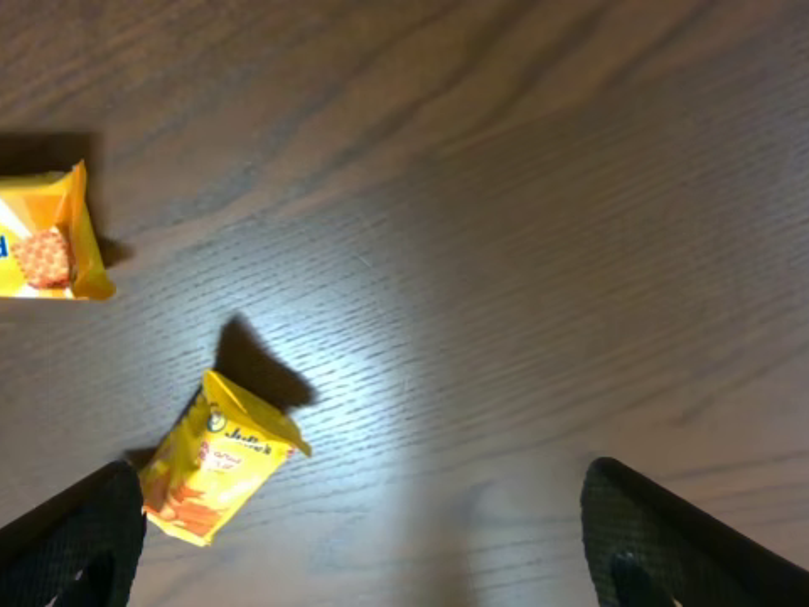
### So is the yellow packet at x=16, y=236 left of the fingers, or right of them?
left

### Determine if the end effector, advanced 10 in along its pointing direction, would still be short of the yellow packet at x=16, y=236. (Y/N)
N

